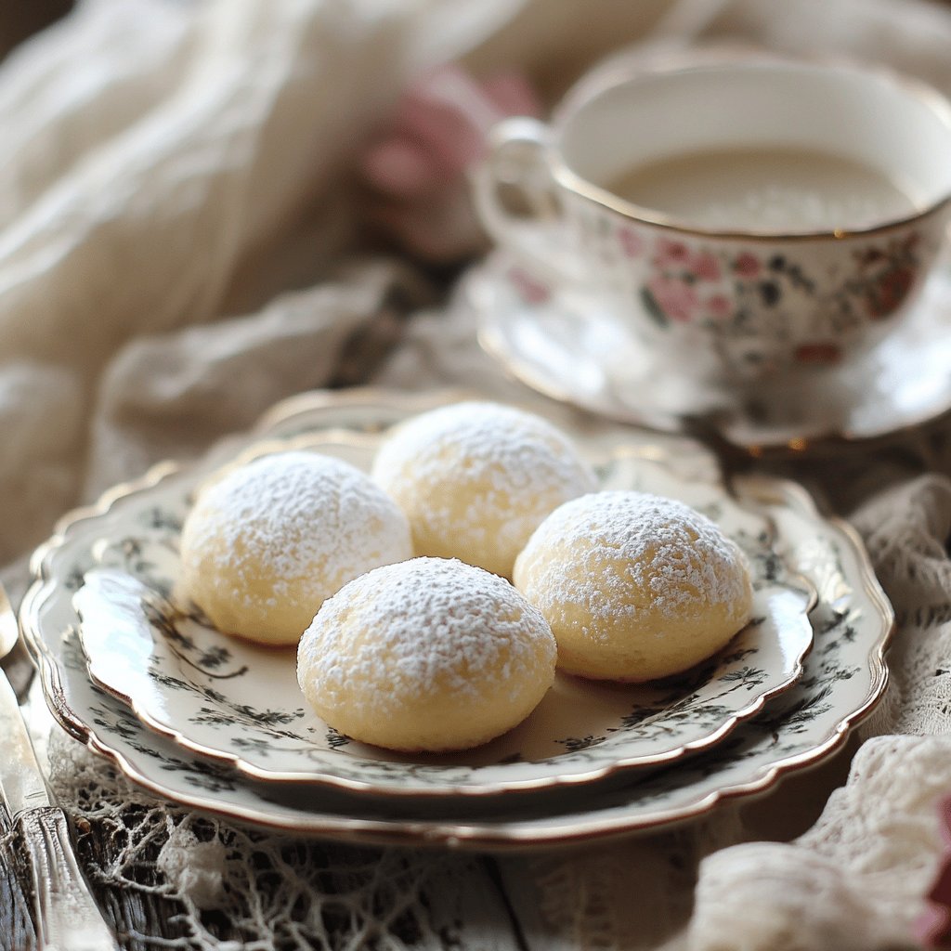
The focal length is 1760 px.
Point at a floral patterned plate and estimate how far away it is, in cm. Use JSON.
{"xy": [507, 814], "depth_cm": 34.6}
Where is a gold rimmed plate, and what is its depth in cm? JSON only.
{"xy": [301, 746], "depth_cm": 36.0}
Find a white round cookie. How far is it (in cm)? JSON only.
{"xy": [425, 657], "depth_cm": 35.5}
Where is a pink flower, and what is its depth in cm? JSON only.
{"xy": [436, 160], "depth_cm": 61.0}
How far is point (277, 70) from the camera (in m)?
0.593
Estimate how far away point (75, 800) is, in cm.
37.4
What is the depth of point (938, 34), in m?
0.630
